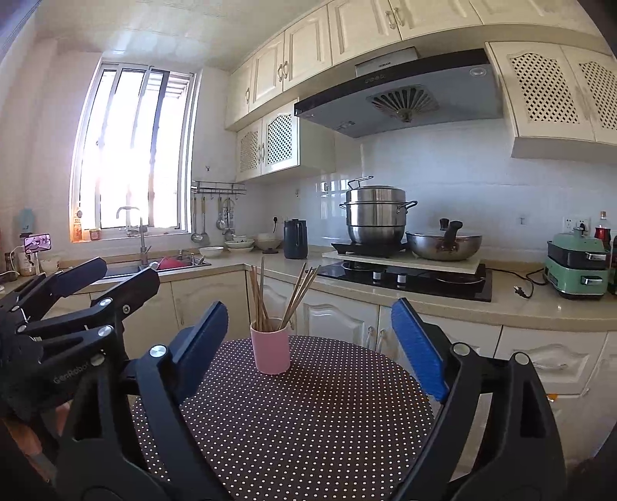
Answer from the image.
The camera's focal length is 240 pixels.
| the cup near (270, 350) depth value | 0.441m |
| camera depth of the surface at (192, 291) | 1.045m |
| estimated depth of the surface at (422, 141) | 1.068m |
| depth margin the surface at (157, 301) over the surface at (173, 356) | 0.840m |
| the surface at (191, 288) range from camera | 1.041m |
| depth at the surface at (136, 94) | 1.179m |
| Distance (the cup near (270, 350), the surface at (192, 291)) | 0.780m |
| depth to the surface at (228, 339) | 1.188m |
